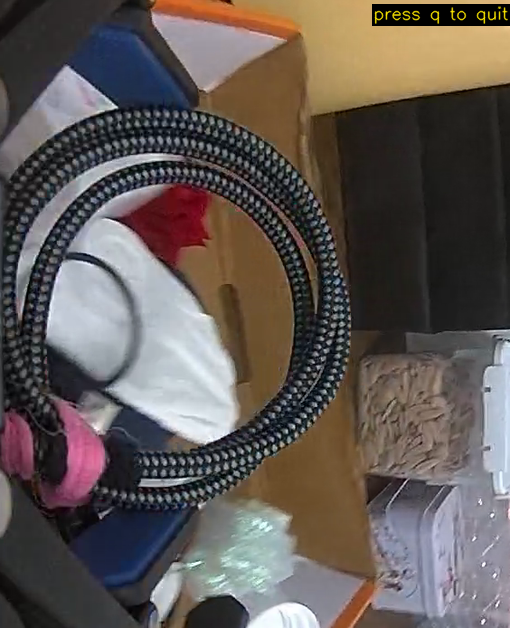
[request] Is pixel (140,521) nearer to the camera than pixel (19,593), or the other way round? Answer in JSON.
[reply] {"estimate": "pixel (19,593)"}
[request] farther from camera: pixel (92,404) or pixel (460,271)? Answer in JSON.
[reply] {"estimate": "pixel (460,271)"}
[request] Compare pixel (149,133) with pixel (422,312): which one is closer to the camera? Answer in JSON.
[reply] {"estimate": "pixel (149,133)"}
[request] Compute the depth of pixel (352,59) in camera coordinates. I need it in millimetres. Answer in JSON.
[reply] {"estimate_mm": 386}
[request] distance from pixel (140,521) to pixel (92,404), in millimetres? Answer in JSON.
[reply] {"estimate_mm": 98}
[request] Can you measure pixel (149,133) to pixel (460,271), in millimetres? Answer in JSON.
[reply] {"estimate_mm": 386}
